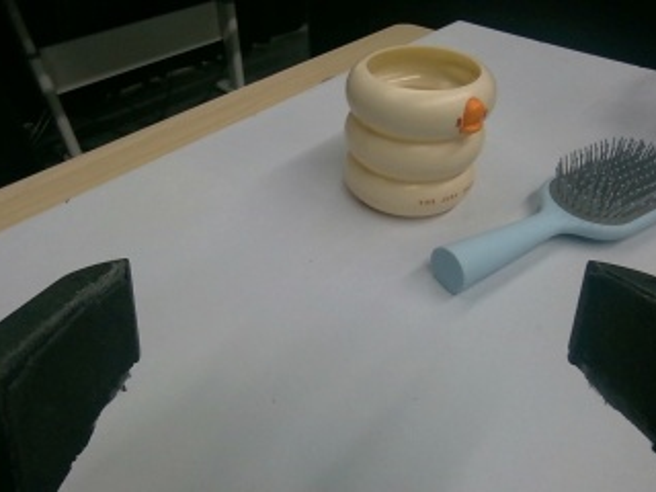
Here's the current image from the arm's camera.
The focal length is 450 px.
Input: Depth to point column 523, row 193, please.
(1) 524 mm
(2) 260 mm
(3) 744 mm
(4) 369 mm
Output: (4) 369 mm
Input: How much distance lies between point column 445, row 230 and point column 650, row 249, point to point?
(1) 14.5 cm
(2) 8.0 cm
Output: (1) 14.5 cm
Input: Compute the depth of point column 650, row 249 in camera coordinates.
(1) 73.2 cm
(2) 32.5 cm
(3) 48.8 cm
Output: (2) 32.5 cm
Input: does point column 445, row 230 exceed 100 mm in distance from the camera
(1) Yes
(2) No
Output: (1) Yes
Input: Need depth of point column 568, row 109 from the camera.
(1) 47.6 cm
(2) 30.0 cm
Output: (1) 47.6 cm
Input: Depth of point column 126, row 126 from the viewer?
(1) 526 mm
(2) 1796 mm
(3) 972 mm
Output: (2) 1796 mm
